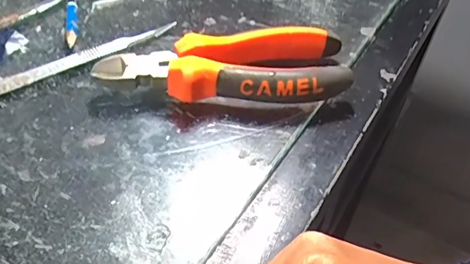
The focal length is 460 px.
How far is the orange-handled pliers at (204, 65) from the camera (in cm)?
28.5
